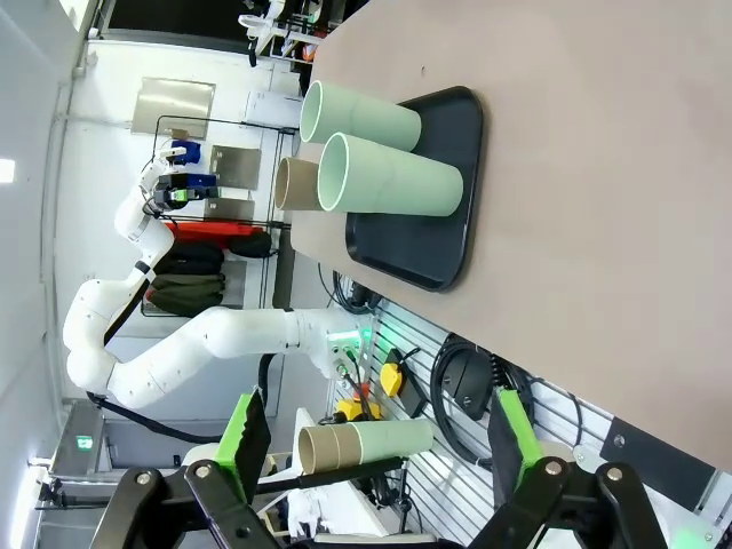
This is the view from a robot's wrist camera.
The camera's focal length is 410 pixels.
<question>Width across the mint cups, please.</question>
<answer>Maybe 3.0 inches.</answer>
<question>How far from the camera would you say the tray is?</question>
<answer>19.3 inches or so.</answer>
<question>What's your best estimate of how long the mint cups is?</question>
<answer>I'd put the mint cups at 6.9 inches.</answer>
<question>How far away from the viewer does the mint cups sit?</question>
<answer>Estimated at 17.0 inches.</answer>
